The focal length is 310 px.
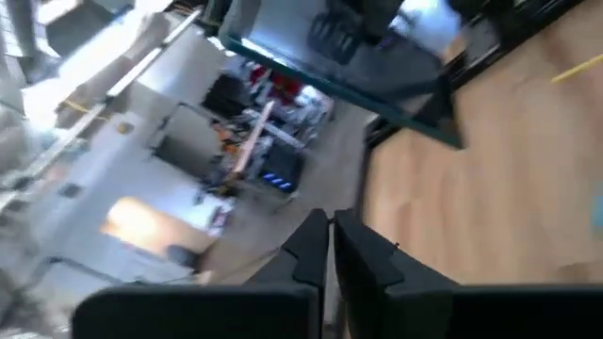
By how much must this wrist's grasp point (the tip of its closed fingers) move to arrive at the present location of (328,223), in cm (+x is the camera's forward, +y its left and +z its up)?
(-1.8, 0.3, 0.4)

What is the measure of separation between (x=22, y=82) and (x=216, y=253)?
10.014 ft

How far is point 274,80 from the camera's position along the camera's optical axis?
5.033 metres

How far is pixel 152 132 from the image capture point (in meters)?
4.577

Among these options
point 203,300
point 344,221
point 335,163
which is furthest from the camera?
point 335,163

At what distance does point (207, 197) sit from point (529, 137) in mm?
4678

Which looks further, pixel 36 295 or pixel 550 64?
pixel 36 295

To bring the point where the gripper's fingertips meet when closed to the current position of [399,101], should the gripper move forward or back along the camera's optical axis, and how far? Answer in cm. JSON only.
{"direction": "forward", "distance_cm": 11.3}

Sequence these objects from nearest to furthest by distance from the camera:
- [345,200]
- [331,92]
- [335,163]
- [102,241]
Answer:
[331,92] < [345,200] < [335,163] < [102,241]

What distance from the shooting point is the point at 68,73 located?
3.065 metres

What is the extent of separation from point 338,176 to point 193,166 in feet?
8.328

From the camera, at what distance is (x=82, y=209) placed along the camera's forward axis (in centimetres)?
411.6

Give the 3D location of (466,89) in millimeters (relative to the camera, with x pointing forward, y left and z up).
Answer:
(575, -310, 156)

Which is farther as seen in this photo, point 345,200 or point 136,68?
point 136,68

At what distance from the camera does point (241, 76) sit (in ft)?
16.312

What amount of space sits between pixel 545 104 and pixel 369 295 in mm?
481

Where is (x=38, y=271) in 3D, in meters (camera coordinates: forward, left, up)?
(3.805, 3.347, -1.258)

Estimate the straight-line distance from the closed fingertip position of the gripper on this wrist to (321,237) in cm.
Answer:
3.1

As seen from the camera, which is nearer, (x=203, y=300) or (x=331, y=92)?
(x=203, y=300)

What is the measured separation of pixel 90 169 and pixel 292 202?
9.372ft

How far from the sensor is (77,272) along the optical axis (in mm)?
3933

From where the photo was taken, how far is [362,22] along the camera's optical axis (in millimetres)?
251

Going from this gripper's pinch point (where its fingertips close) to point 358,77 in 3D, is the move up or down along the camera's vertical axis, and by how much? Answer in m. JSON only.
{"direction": "up", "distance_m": 0.088}

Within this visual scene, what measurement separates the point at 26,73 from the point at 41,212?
207.3 centimetres

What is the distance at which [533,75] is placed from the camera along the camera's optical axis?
0.451 metres

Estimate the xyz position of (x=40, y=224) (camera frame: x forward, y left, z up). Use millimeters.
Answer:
(3871, 3383, -676)

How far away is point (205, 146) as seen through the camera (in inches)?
189.50
